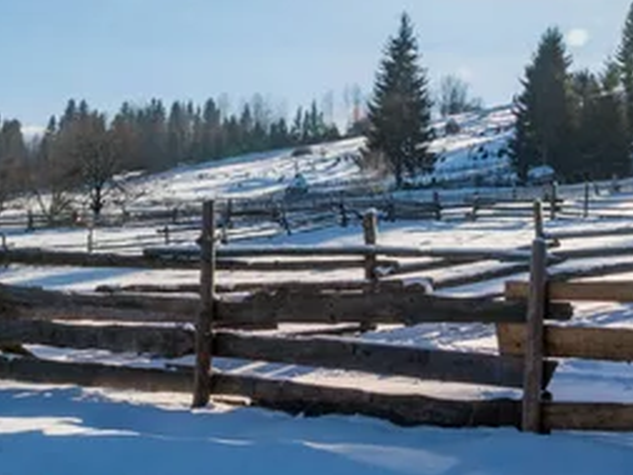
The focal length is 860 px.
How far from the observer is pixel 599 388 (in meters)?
8.60

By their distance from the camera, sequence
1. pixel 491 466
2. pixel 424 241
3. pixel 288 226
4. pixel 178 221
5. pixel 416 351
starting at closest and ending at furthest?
pixel 491 466
pixel 416 351
pixel 424 241
pixel 288 226
pixel 178 221

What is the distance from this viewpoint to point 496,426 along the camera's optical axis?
6.50 metres

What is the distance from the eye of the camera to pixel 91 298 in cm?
874

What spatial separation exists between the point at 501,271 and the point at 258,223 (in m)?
30.9

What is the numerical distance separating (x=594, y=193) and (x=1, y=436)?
4332 centimetres

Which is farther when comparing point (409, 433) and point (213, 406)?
point (213, 406)

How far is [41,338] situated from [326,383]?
126 inches

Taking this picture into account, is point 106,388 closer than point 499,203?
Yes

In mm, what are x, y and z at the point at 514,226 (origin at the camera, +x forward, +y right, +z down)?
(35647, 8030, -531)

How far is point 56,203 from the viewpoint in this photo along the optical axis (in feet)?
209

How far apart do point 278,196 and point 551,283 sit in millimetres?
62693

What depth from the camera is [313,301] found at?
24.6ft

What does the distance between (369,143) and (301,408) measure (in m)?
62.3

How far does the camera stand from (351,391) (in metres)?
7.03

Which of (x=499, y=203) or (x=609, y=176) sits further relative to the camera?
(x=609, y=176)

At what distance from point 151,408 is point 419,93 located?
2441 inches

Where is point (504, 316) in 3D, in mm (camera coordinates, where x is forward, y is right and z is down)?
(6534, 1379, 565)

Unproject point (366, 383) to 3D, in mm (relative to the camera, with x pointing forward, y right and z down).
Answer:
(8199, 452, 1330)

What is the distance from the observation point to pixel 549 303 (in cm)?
650

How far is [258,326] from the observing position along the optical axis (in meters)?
7.91

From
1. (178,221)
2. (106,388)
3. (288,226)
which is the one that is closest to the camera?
(106,388)

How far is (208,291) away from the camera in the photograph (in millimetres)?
7996
